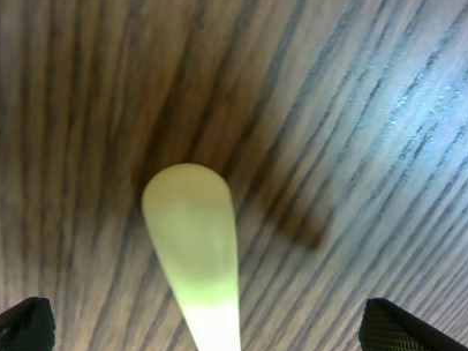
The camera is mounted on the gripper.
Euclidean distance, fingertips → the yellow utensil? Report lengths in millimetres. 30 mm.
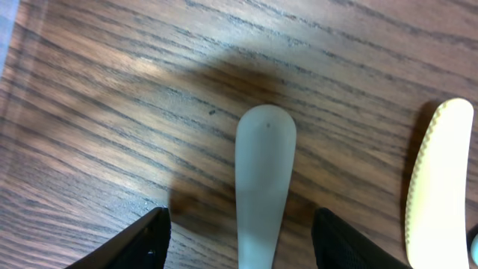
Euclidean distance, fingertips → the pale grey plastic utensil at <266, 128>? Report lengths in millimetres. 39 mm.
